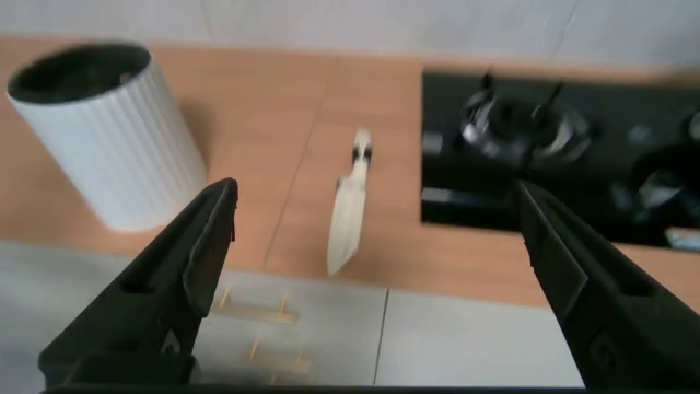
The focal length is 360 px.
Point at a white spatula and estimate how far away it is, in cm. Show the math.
Location: (348, 209)
Endpoints: (335, 200), (363, 204)
Size in the image = √((363 − 335)² + (204 − 200)²) = 28 px
True size ≈ 4.0 cm
Distance = focal length × true size ÷ size in the image = 360 × 4.0 ÷ 28 = 51.4 cm
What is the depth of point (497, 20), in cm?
73.7
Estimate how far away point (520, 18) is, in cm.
72.8
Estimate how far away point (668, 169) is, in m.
0.56
